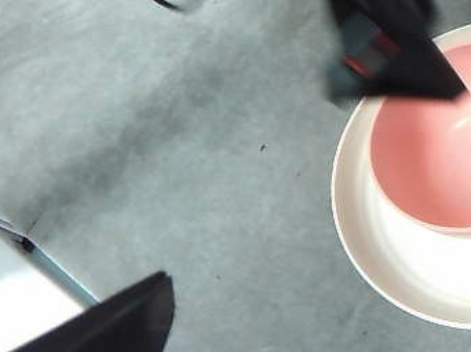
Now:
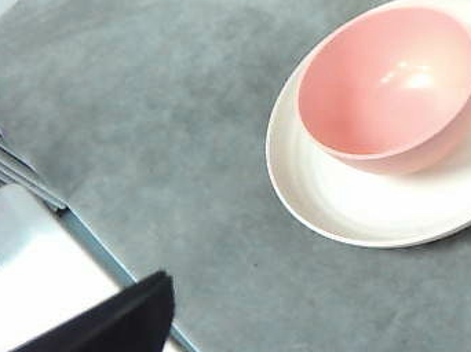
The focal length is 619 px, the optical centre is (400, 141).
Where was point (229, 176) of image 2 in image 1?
[184, 193]
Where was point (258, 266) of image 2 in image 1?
[220, 277]
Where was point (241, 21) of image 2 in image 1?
[180, 36]
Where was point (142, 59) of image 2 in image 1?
[86, 85]
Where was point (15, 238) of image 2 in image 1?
out of view
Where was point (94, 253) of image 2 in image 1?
[61, 283]
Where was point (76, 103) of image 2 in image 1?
[25, 136]
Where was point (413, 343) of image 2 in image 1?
[373, 333]
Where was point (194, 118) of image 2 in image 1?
[144, 139]
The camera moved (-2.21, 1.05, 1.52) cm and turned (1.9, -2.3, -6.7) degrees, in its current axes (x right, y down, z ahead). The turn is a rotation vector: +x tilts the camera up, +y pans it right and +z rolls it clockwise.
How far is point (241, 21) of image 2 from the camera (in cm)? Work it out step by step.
In image 1: (180, 36)
Lens distortion: small
With the camera's turn undone = (180, 36) rotated by (-1.9, 2.3, 6.7) degrees = (221, 35)
Disparity in x = 221 - 241 = -20 px
Pixels from centre = 221 - 400 = -179 px
Depth = (focal length × move right - pixels from centre × move ahead) / disparity = (619 × (-2.21) - (-179) × 1.52) / (-20) = (-1367.99 - (-272.08)) / (-20) = -1095.91 / (-20) = 54.8 cm
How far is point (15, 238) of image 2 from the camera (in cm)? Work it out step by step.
In image 1: out of view, so can't triangulate
Depth ≈ 49.2 cm
